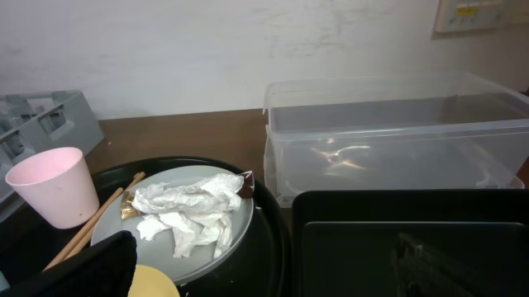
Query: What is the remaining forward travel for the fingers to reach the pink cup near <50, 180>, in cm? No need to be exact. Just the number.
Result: 18
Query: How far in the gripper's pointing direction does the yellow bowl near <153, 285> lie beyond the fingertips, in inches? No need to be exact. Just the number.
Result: 3
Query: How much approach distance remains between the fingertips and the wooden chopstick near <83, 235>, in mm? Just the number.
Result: 175
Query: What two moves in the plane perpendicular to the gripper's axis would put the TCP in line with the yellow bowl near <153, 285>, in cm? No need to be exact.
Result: 9 to the left, then 11 down
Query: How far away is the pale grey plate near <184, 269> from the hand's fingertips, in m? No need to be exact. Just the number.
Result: 0.22
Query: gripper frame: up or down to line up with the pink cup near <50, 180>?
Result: down
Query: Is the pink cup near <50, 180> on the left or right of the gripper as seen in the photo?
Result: left
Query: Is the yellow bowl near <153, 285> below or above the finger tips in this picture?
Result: below
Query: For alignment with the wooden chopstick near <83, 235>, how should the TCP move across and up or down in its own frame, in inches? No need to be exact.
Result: 9 to the left, then 6 down
